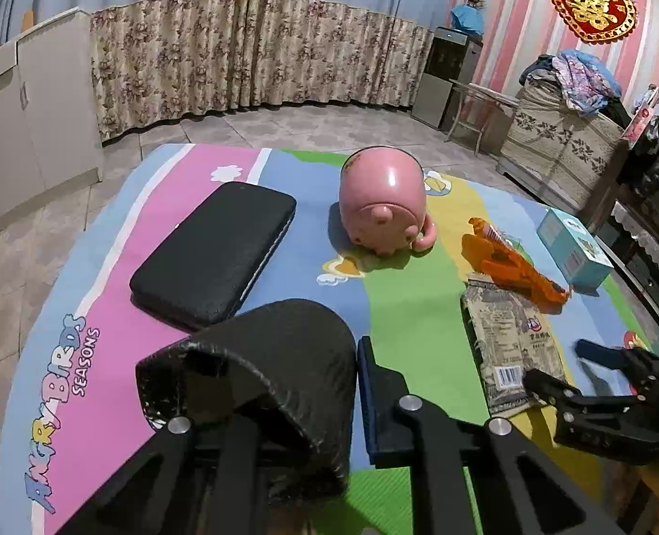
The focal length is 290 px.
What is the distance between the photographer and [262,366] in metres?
0.067

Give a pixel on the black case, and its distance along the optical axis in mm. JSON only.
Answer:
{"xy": [216, 253], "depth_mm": 200}

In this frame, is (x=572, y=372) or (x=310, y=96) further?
(x=310, y=96)

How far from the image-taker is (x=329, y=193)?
0.997ft

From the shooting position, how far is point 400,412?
0.071 meters

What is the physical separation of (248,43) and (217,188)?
198.4 cm

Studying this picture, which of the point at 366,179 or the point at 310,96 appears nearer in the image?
the point at 366,179

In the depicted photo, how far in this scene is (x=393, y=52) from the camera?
2.093 metres

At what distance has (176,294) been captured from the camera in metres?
0.169

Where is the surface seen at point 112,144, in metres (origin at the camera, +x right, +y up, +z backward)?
(-1.432, 0.814, -1.409)

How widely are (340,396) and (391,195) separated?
6.58 inches

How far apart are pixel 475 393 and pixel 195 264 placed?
21.1 cm

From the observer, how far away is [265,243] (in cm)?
21.9

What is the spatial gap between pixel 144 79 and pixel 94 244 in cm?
190.0

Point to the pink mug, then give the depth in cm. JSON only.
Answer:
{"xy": [382, 201], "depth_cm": 21.2}

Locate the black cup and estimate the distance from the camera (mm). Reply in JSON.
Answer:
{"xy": [263, 353], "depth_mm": 73}

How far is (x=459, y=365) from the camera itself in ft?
0.592

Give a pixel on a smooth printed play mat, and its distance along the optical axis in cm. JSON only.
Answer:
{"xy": [102, 344], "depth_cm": 14.2}

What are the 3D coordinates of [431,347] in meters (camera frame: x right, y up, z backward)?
(0.070, -0.055, -0.188)

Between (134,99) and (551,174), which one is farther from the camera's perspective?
(551,174)

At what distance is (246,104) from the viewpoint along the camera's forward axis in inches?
74.33
